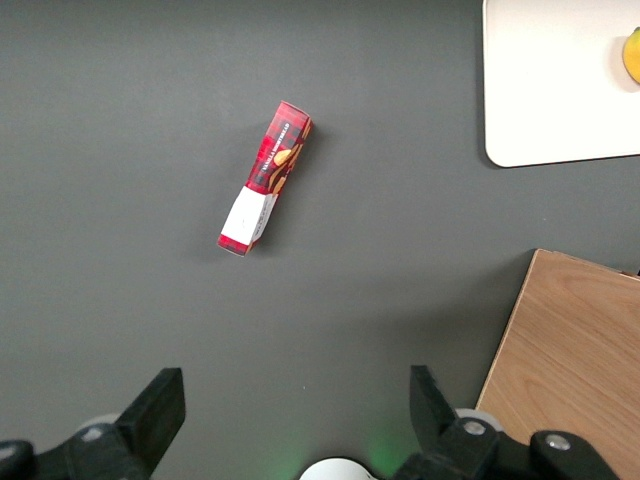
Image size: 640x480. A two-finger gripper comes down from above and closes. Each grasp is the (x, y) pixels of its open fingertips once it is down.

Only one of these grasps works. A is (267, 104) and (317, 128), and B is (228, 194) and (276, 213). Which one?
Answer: B

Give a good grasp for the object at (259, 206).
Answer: [[238, 176], [283, 193]]

